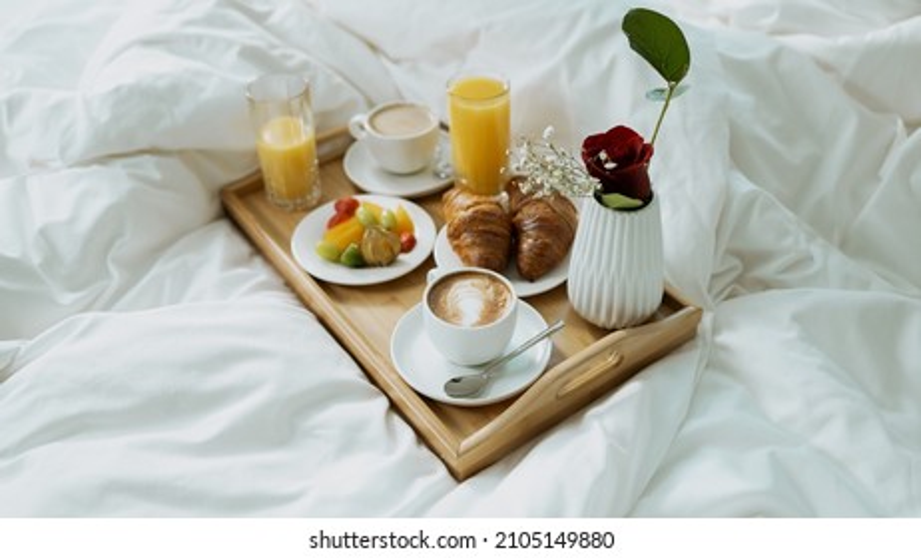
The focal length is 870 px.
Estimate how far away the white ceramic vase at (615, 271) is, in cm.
104.7
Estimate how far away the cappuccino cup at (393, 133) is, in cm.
140.5
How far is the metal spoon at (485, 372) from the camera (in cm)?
101.7
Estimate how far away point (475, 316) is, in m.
1.036
